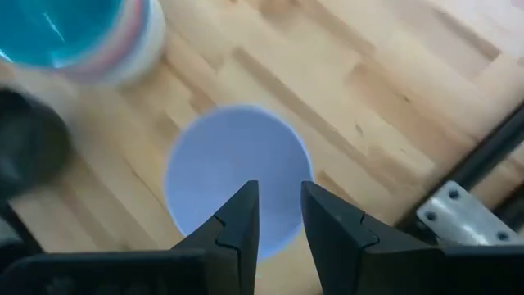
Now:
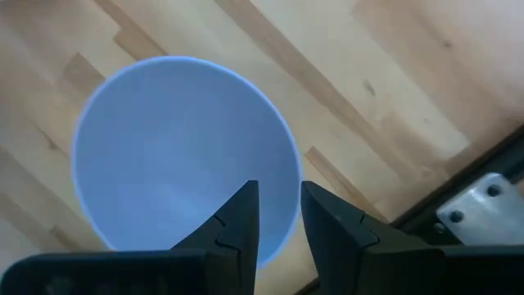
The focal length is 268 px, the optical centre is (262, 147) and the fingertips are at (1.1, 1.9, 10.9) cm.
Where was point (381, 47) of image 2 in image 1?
[364, 103]
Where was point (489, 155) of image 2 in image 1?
[449, 173]
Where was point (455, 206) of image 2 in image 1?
[429, 208]
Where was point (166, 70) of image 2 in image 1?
[227, 117]
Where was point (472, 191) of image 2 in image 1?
[438, 196]
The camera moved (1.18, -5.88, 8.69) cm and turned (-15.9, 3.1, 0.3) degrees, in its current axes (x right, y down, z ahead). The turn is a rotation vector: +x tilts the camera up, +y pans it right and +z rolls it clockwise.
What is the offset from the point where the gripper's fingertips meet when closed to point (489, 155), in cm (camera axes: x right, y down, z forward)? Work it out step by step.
Match in image 1: (449, 173)
Lens distortion: small
With the camera's turn undone = (449, 173) rotated by (15.9, -3.1, -0.3) degrees = (430, 97)
Shift in x = 430 − 489 = -59 px
Pixels from centre = 430 − 262 = 168 px
Depth = (focal length × move right − pixels from centre × move ahead) ÷ shift = (268 × 1.18 − 168 × 8.69) ÷ (-59) = (316.24 − 1459.92) ÷ (-59) = -1143.68 ÷ (-59) = 19.4 cm
Right of the camera ≈ 16.7 cm
Down from the camera ≈ 0.6 cm
From the fingertips = (right, down, depth) − fingertips = (16.7, 0.6, 19.4) − (1.1, 1.9, 10.9) = (15.6, -1.3, 8.5) cm
Between the fingers? no
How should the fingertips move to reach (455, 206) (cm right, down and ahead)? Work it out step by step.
Match in image 1: (429, 208)
Lens distortion: small
With the camera's turn undone = (429, 208) rotated by (15.9, -3.1, -0.3) degrees = (406, 131)
Shift in y = 131 − 206 = -75 px
Pixels from centre = 131 − 147 = -16 px
Depth = (focal length × move down − pixels from centre × move ahead) ÷ shift = (268 × (-5.88) − (-16) × 8.69) ÷ (-75) = (-1575.84 − (-139.04)) ÷ (-75) = -1436.8 ÷ (-75) = 19.2 cm
Right of the camera ≈ 14.0 cm
Down from the camera ≈ 4.3 cm
From the fingertips = (right, down, depth) − fingertips = (14.0, 4.3, 19.2) − (1.1, 1.9, 10.9) = (12.9, 2.4, 8.3) cm
Between the fingers? no
